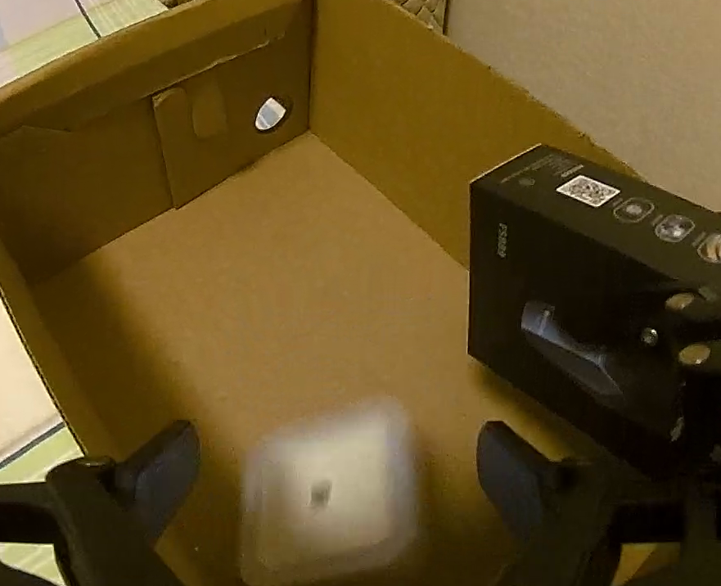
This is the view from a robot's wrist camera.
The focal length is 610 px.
Operator: distance from camera to the spot at (235,488)?
Robot: roughly 26.9 centimetres
Operator: Figure out the depth difference between the spot at (338,225) and the closer spot at (146,373)
Robot: roughly 6.4 centimetres
Operator: How much distance separates the camera from the spot at (716,298)?
Robot: roughly 13.5 centimetres
Operator: Is the spot at (299,321) less than 21 centimetres away from where the picture was taken?
Robot: no
Operator: distance from camera to the spot at (606,263)?
Robot: roughly 16.2 centimetres
Operator: Estimate depth: the spot at (119,210).
Robot: roughly 32.0 centimetres
Operator: Give me the direct distance from the spot at (235,488) to the spot at (119,210).
Robot: roughly 16.4 centimetres
